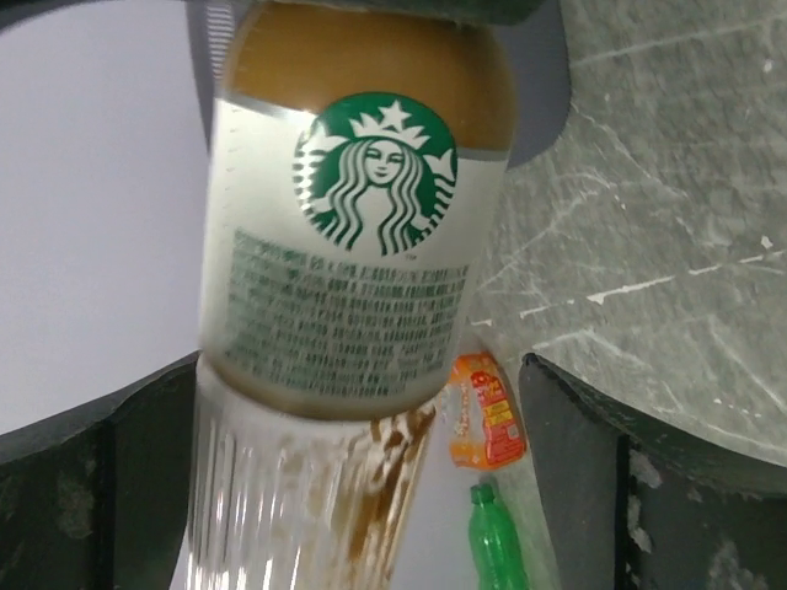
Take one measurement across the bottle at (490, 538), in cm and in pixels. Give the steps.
Physical size ~ 6.4 cm
Endpoints: (469, 543), (516, 533)
Apparent size = sqrt((516 - 469)**2 + (543 - 533)**2) = 48 px
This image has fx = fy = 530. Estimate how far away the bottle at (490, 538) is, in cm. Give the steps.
Distance from the camera = focal length * physical size / apparent size = 530 * 6.4 / 48 = 70.7 cm
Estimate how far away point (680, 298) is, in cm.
42.0
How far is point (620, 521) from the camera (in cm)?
8.3
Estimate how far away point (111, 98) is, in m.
0.65
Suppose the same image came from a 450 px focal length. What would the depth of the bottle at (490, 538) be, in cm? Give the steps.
Distance from the camera = focal length * physical size / apparent size = 450 * 6.4 / 48 = 60.0 cm
